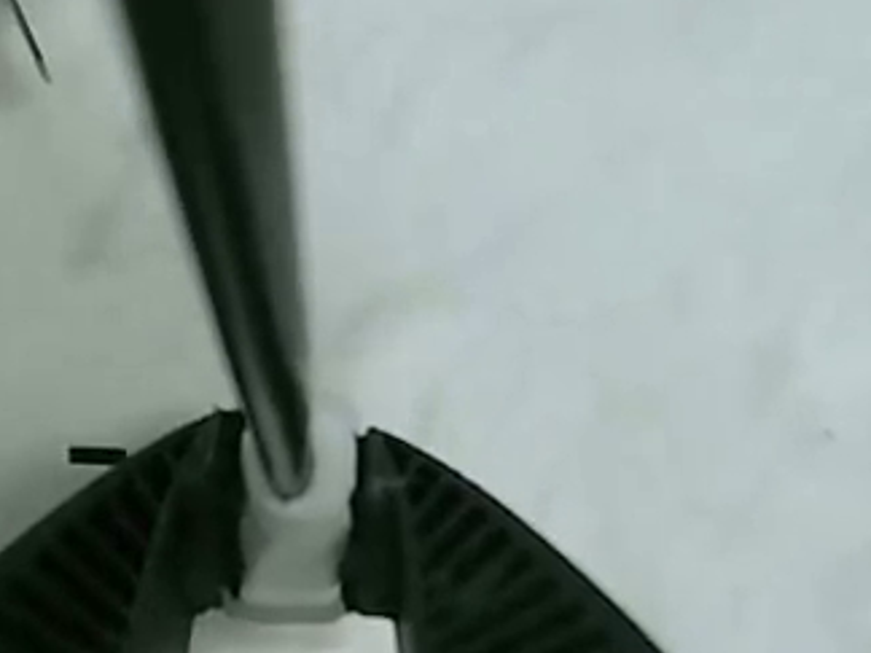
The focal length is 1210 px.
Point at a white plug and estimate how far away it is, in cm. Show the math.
Position in the image: (286, 565)
Edge pixels: (247, 509), (351, 516)
Apparent size = √((351 − 247)² + (516 − 509)²) = 104 px
Physical size ≈ 1.1 cm
Distance = focal length × physical size / apparent size = 1210 × 1.1 / 104 = 12.8 cm
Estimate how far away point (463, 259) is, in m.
0.170
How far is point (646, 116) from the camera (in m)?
0.178
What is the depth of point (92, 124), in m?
0.172
